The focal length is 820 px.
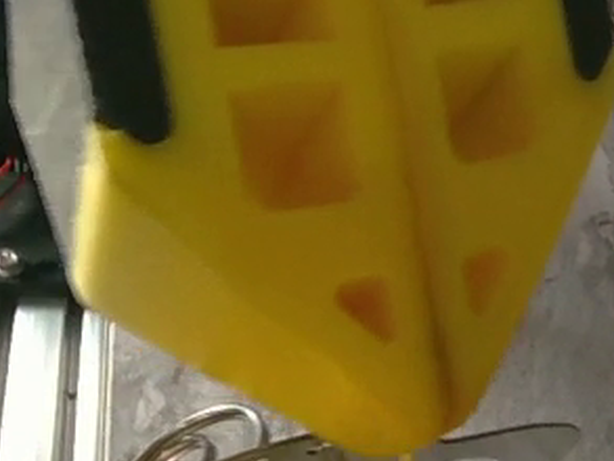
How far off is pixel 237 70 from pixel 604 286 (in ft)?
1.352

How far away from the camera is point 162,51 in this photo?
2.41 inches

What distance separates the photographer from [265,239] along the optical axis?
6.4 centimetres

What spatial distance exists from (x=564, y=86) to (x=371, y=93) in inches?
0.78

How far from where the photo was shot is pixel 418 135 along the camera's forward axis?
7.0 centimetres

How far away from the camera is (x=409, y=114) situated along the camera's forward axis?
70 mm

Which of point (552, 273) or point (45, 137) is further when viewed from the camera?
point (552, 273)

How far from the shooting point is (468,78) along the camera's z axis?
0.248 feet

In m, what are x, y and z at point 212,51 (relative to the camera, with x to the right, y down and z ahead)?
(-0.007, -0.014, 0.063)

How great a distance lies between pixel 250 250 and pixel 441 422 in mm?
24

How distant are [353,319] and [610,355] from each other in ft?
1.244

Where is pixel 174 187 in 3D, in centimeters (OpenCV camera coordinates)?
(-1.0, -0.3, 6.2)

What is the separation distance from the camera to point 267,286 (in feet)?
0.212

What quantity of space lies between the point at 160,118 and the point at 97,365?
1.040 feet

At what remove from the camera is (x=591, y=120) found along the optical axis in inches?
3.04

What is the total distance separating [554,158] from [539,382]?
1.119 ft

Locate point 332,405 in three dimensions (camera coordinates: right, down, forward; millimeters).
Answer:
(2, 16, 73)

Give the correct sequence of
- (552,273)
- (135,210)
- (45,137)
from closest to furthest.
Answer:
(135,210) → (45,137) → (552,273)

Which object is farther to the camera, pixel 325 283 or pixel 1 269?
pixel 1 269

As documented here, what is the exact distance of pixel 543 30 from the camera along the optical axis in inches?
2.95

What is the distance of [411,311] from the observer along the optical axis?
0.227 ft

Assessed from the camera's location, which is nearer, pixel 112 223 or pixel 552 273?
pixel 112 223

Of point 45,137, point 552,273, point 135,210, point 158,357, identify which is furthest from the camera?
point 552,273
